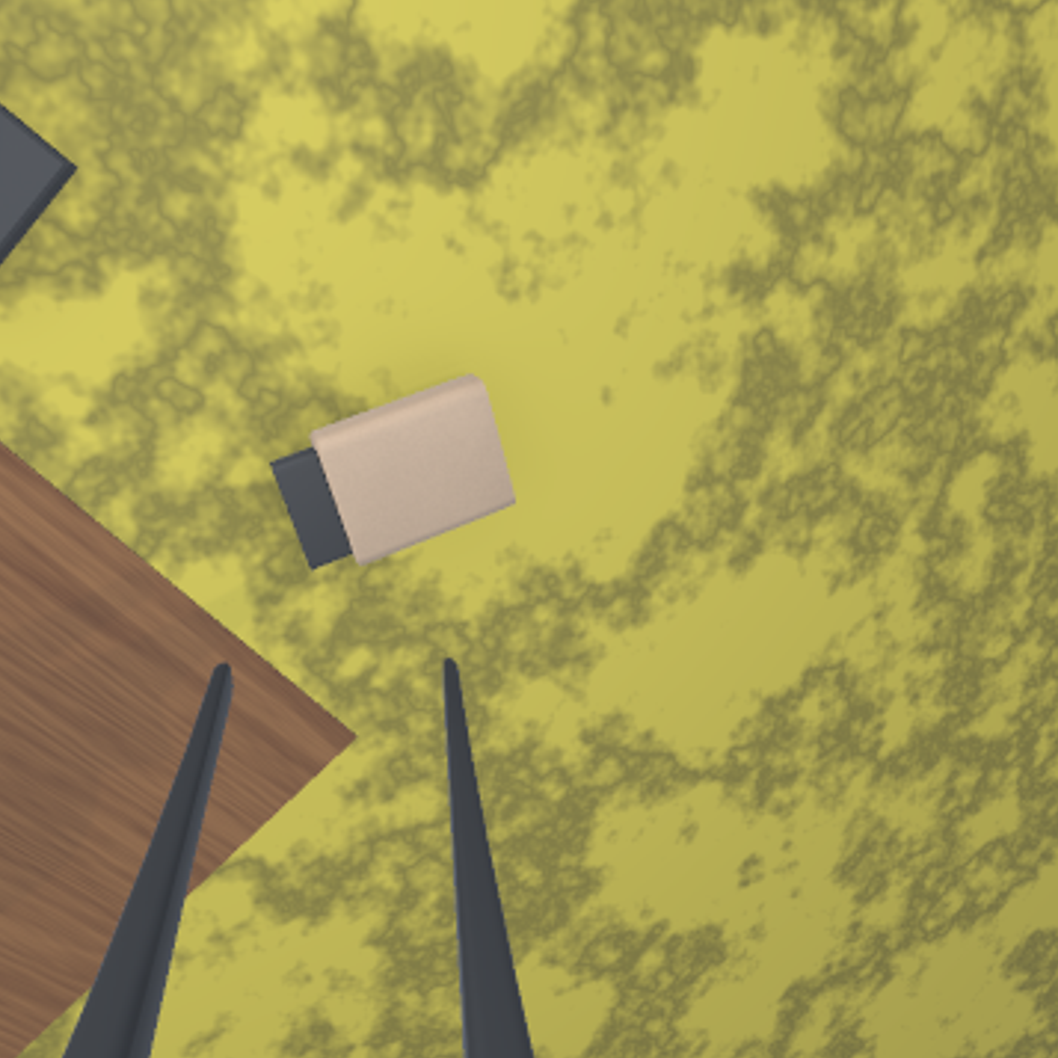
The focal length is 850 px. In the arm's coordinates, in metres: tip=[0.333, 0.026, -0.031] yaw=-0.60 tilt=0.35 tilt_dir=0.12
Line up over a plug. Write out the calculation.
Plug: at (395, 475)
Spot straight below the gripper: (293, 554)
Gap right in the picture ≈ 0.022 m
Gap up in the picture ≈ 0.020 m
Picture right, in the arm's axes = (cos(yaw), sin(yaw)) = (cos(-0.60), sin(-0.60)) = (0.825, -0.565)
Picture up, in the arm's axes = (-sin(yaw), cos(yaw)) = (0.565, 0.825)
Move = gap right × picture right + gap up × picture up = 0.022 × (0.825, -0.565) + 0.020 × (0.565, 0.825) = (0.029, 0.004) m
New position = tip + move = (0.333, 0.026) + (0.029, 0.004) = (0.362, 0.030) m
Distance to move = √(0.029² + 0.004²) = 0.029 m
Lined up to begin with (within 0.02 m)? 0.029 ≥ 0.02, so no
